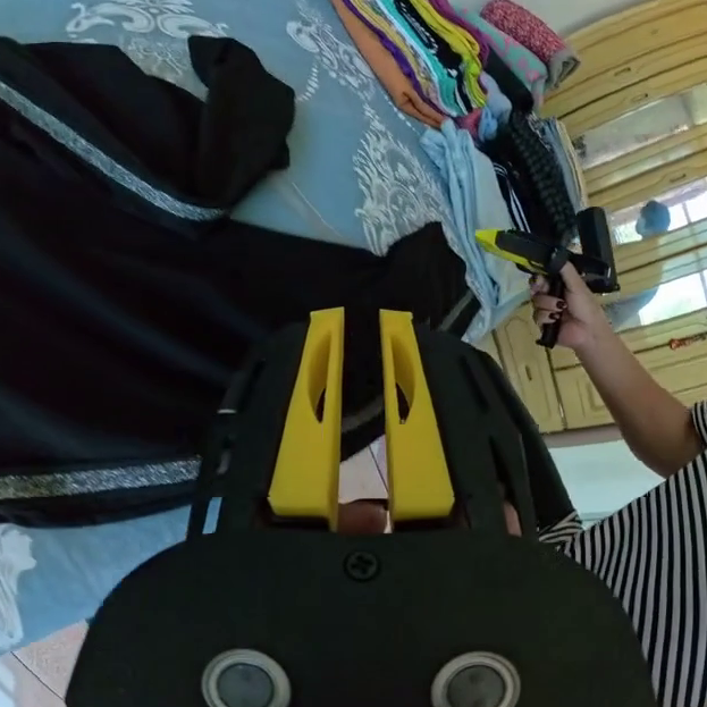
Query: In three-dimensional space, how far apart are the spot at (x=481, y=310) and the spot at (x=264, y=398) (inches)?
Result: 20.1 in.
Query: In three-dimensional space, how far apart are the spot at (x=306, y=497) and the spot at (x=468, y=306) (inches)?
Result: 18.4 in.
Query: In three-dimensional space, how far apart are the spot at (x=355, y=51) and the spot at (x=271, y=67) (inches)?
Result: 12.3 in.
Query: Please compare the spot at (x=355, y=51) and the spot at (x=264, y=398) and say which is nearer to the camera.
Result: The spot at (x=264, y=398).
